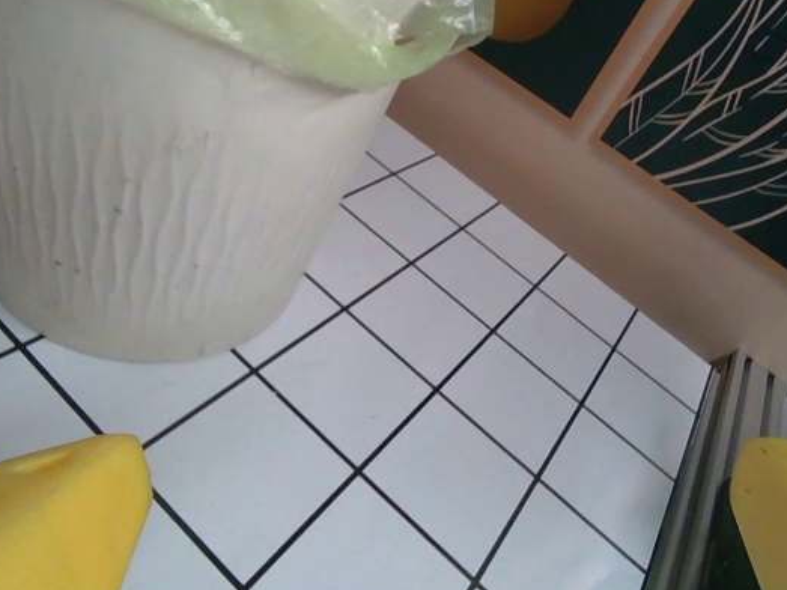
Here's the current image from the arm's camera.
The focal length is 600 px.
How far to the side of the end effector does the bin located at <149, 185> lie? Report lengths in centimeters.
Left: 13.5 cm
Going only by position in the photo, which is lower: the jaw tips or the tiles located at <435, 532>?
The tiles located at <435, 532>
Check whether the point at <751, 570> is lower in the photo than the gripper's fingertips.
Yes
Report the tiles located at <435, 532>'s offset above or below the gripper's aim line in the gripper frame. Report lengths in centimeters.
Down: 26.2 cm
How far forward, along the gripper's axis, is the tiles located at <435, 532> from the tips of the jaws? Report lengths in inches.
7.6 in
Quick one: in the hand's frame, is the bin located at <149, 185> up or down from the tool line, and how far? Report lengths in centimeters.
Down: 2.5 cm
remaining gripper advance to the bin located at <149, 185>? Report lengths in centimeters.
19.3 cm
